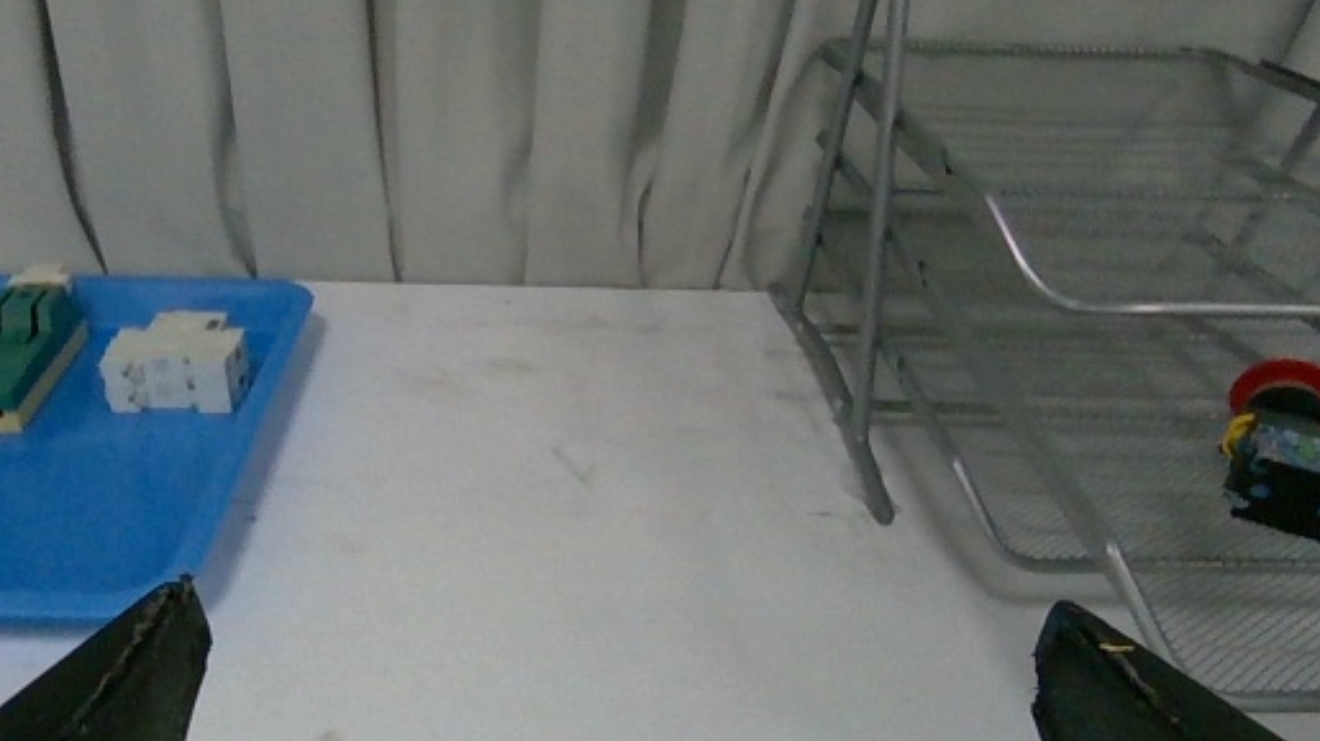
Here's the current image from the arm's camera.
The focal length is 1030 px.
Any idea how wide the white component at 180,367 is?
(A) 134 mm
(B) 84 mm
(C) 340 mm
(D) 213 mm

(B) 84 mm

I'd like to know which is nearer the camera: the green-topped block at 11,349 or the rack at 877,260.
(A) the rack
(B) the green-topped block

(A) the rack

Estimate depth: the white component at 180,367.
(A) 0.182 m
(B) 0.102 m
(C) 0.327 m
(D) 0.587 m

(D) 0.587 m

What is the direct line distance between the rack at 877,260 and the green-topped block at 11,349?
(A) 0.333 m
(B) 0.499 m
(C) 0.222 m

(B) 0.499 m

